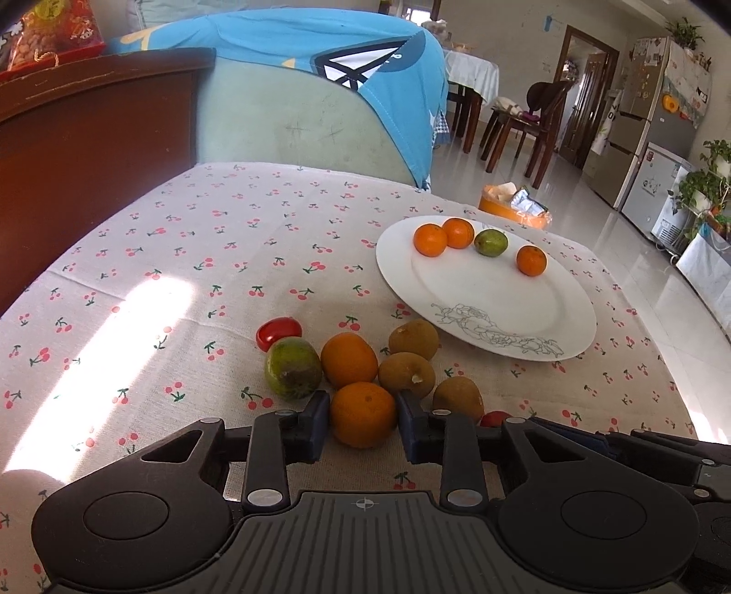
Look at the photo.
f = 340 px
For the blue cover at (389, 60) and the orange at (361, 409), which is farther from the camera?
blue cover
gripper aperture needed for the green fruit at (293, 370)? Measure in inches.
1.1
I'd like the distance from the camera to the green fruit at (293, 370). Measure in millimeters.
159
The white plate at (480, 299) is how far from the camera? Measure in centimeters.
26.3
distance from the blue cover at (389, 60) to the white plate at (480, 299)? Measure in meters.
0.294
